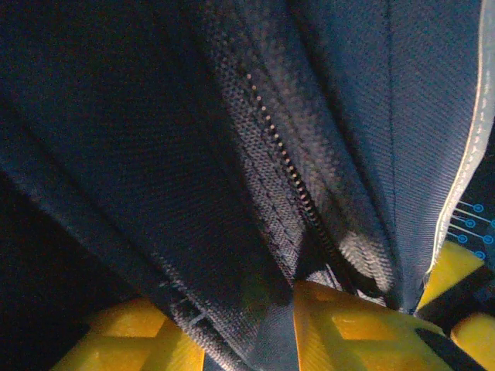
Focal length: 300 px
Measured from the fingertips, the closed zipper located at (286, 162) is 49 mm away.
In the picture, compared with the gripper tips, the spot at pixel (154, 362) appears lower.
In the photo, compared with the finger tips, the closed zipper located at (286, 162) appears higher.
